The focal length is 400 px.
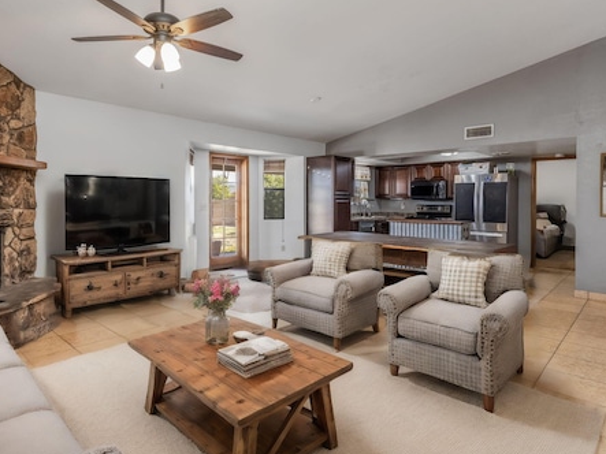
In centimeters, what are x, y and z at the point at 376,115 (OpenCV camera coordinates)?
(113, -177, 634)

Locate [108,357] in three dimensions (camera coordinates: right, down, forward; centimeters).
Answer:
(-155, 103, 306)

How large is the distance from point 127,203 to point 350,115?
3554 mm

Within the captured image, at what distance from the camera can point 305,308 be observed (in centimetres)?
359

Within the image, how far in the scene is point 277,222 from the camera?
731 cm

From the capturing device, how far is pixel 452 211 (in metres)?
8.30

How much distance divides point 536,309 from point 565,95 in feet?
8.69

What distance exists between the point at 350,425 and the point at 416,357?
2.40ft

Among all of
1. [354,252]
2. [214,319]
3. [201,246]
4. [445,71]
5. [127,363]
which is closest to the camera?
[214,319]

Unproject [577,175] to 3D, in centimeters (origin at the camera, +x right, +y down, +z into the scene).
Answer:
(340, -66, 534)

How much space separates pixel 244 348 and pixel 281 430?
42cm

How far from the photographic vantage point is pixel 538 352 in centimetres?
357

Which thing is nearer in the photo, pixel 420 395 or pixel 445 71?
pixel 420 395

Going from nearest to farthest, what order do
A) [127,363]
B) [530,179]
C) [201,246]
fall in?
[127,363]
[201,246]
[530,179]

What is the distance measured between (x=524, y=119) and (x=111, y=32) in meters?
5.06

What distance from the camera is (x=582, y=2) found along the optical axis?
13.0ft

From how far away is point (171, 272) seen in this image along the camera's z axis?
15.7 feet

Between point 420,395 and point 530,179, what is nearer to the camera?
point 420,395

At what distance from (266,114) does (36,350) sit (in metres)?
3.93

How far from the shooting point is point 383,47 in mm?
4090

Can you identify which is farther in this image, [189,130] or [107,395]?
[189,130]

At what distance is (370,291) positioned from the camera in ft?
12.1

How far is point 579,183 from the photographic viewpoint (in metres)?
5.31
